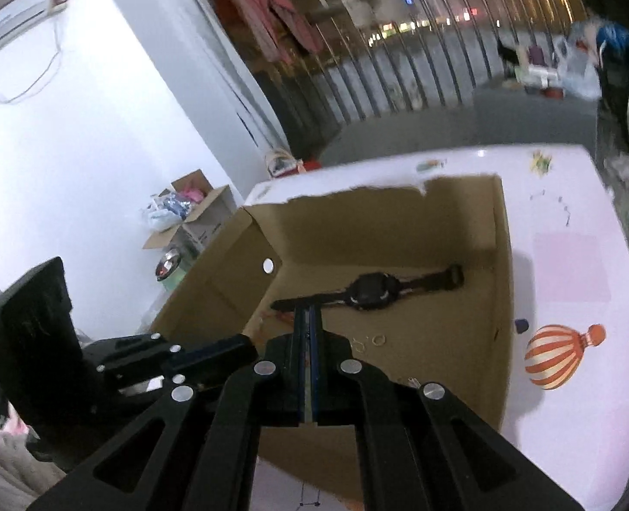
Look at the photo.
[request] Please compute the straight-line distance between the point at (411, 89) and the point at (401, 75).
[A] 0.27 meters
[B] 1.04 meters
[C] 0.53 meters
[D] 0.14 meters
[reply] [D] 0.14 meters
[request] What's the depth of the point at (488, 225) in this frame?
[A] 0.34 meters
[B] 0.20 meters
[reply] [B] 0.20 meters
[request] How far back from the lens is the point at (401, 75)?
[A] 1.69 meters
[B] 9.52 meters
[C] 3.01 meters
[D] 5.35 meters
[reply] [A] 1.69 meters
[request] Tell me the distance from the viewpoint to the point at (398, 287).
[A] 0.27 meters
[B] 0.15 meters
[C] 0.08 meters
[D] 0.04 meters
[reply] [A] 0.27 meters
